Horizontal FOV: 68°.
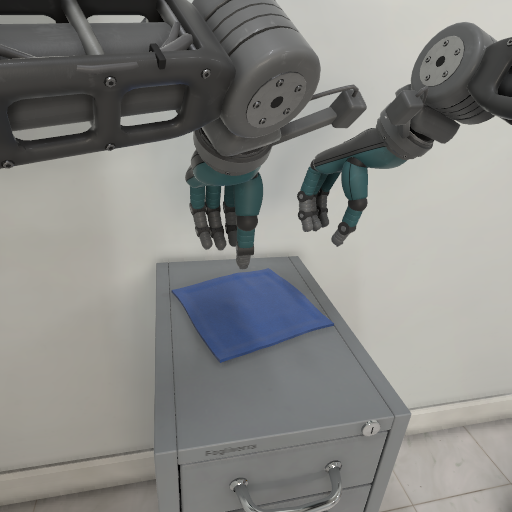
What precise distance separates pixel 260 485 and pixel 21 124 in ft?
1.357

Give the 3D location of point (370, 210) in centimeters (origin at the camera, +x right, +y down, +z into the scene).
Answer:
(23.4, -9.3, 77.4)

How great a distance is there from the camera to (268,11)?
0.220m

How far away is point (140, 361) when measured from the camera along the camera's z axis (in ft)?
2.666

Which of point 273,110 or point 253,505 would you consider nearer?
point 273,110

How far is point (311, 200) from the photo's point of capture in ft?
1.709

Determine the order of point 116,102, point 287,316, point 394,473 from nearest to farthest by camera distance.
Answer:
point 116,102, point 287,316, point 394,473

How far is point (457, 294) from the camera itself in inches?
36.89

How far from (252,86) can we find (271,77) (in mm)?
13

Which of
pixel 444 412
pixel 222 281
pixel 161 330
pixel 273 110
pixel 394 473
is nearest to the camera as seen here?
pixel 273 110

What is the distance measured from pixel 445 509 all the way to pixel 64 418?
0.942 meters

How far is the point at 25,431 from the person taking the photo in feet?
2.714

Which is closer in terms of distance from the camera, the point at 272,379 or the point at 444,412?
the point at 272,379

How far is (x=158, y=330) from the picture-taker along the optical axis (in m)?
0.528

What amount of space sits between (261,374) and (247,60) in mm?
359

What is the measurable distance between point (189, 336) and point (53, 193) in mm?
338

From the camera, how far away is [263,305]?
0.593 m

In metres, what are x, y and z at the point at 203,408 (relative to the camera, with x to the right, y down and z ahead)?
(-0.057, 0.166, 0.413)

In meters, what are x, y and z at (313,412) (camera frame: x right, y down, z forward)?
(0.063, 0.172, 0.417)

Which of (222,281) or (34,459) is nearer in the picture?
(222,281)

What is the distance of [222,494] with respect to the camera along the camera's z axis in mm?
412

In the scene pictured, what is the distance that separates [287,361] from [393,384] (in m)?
0.678

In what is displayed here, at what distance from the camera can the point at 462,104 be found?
34.4cm
